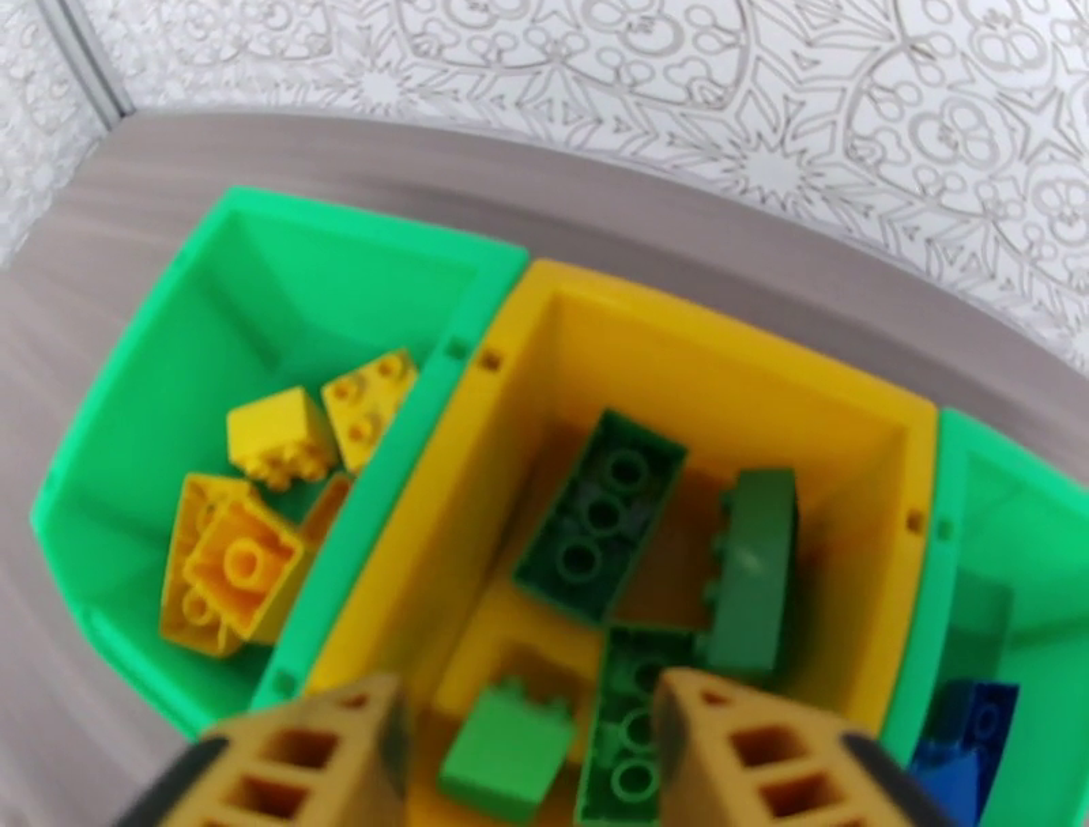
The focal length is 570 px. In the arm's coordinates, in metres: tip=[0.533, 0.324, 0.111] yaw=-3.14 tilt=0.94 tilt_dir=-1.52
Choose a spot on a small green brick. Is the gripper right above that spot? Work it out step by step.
Small green brick: at (504, 759)
Spot straight below the gripper: (566, 690)
Gap right in the image ~ -0.018 m
Gap up in the image ~ -0.023 m
Image right, in the arm's axes = (cos(yaw), sin(yaw)) = (cos(-3.14), sin(-3.14)) = (-1.000, -0.002)
Image up, in the arm's axes = (-sin(yaw), cos(yaw)) = (0.002, -1.000)
Move = gap right * image right + gap up * image up = -0.018 * (-1.000, -0.002) + (-0.023) * (0.002, -1.000) = (0.018, 0.023) m
Target = tip + move = (0.533, 0.324) + (0.018, 0.023) = (0.551, 0.347) m
Length of the move = sqrt(0.018**2 + 0.023**2) = 0.029 m
Lined up (within 0.02 m)? 0.029 >= 0.02, so no
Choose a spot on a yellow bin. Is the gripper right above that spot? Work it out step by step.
Yellow bin: at (580, 343)
Spot straight below the gripper: (566, 690)
Gap right in the image ~ 0.007 m
Gap up in the image ~ 0.093 m
Image right, in the arm's axes = (cos(yaw), sin(yaw)) = (cos(-3.14), sin(-3.14)) = (-1.000, -0.002)
Image up, in the arm's axes = (-sin(yaw), cos(yaw)) = (0.002, -1.000)
Move = gap right * image right + gap up * image up = 0.007 * (-1.000, -0.002) + 0.093 * (0.002, -1.000) = (-0.007, -0.093) m
Target = tip + move = (0.533, 0.324) + (-0.007, -0.093) = (0.526, 0.231) m
Length of the move = sqrt((-0.007)**2 + (-0.093)**2) = 0.093 m
Lined up (within 0.02 m)? 0.093 >= 0.02, so no
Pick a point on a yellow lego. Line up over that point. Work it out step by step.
Yellow lego: at (281, 444)
Spot straight below the gripper: (566, 690)
Gap right in the image ~ -0.093 m
Gap up in the image ~ 0.075 m
Image right, in the arm's axes = (cos(yaw), sin(yaw)) = (cos(-3.14), sin(-3.14)) = (-1.000, -0.002)
Image up, in the arm's axes = (-sin(yaw), cos(yaw)) = (0.002, -1.000)
Move = gap right * image right + gap up * image up = -0.093 * (-1.000, -0.002) + 0.075 * (0.002, -1.000) = (0.093, -0.075) m
Target = tip + move = (0.533, 0.324) + (0.093, -0.075) = (0.626, 0.249) m
Length of the move = sqrt(0.093**2 + (-0.075)**2) = 0.119 m
Lined up to begin with (within 0.02 m)? 0.119 >= 0.02, so no
